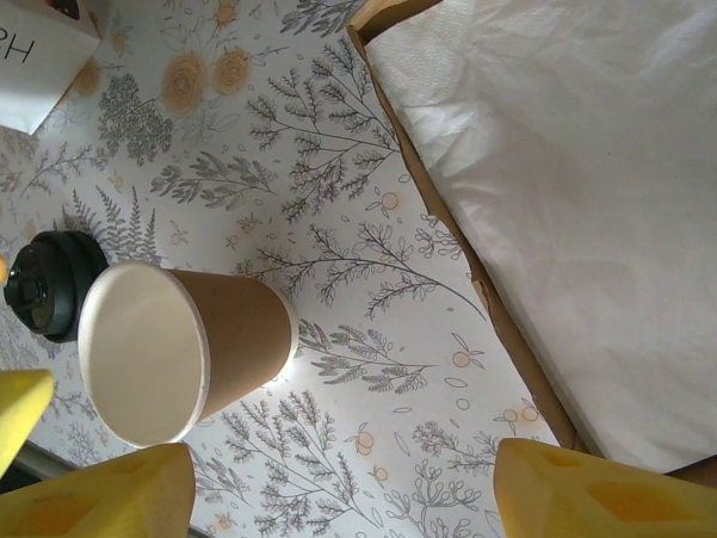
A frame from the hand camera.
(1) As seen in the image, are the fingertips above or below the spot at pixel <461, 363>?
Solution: In the image, the fingertips are below the spot at pixel <461, 363>.
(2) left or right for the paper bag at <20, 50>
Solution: Aligning the TCP with the paper bag at <20, 50> requires a shift to the left.
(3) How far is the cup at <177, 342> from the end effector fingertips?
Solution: The distance from the fingertips to the cup at <177, 342> is 18.0 centimetres.
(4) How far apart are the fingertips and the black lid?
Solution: The straight-line distance between the gripper tips and the black lid is 32.8 centimetres.
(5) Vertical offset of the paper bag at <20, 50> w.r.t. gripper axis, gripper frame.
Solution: The tool-frame vertical offset from the gripper line to the paper bag at <20, 50> comes out to 8.5 centimetres up.
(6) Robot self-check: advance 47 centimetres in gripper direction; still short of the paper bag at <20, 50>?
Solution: No.
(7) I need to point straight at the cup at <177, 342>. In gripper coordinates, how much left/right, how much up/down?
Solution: To center the cup at <177, 342> on the tool axis, the gripper moves 8.7 centimetres left and 6.2 centimetres down.
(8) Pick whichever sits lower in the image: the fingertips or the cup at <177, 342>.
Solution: The fingertips are lower in the image.
